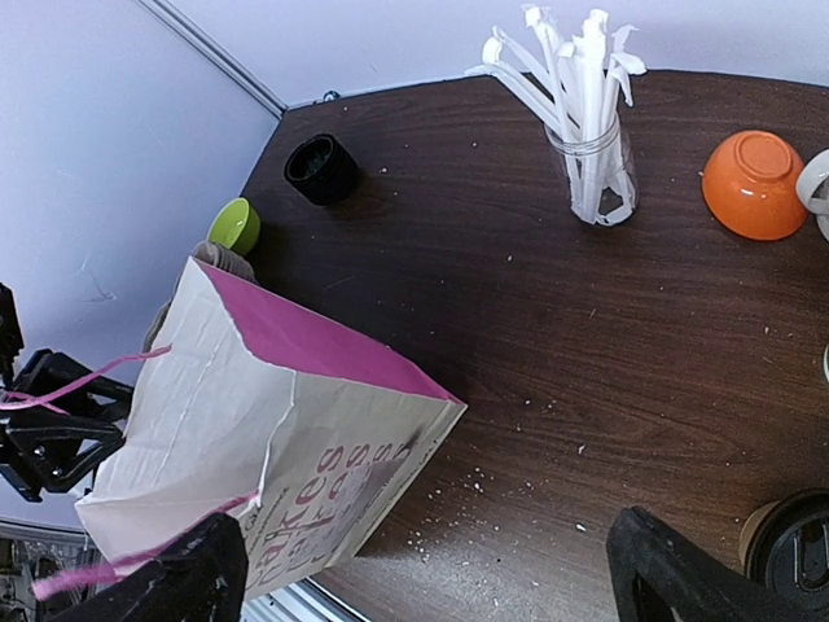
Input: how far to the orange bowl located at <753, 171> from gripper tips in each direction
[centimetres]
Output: 28.8 cm right; 7.9 cm up; 25.5 cm forward
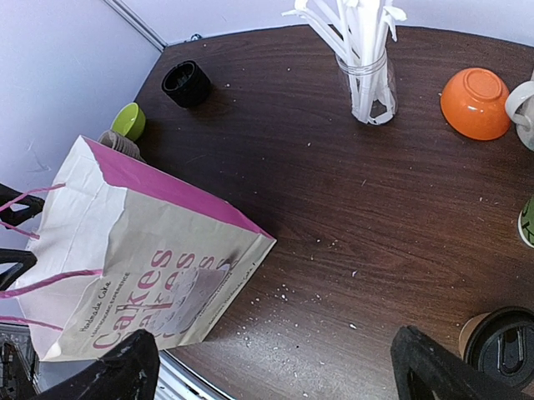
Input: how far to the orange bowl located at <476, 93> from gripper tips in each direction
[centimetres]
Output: 26.6 cm right; 9.9 cm up; 25.4 cm forward
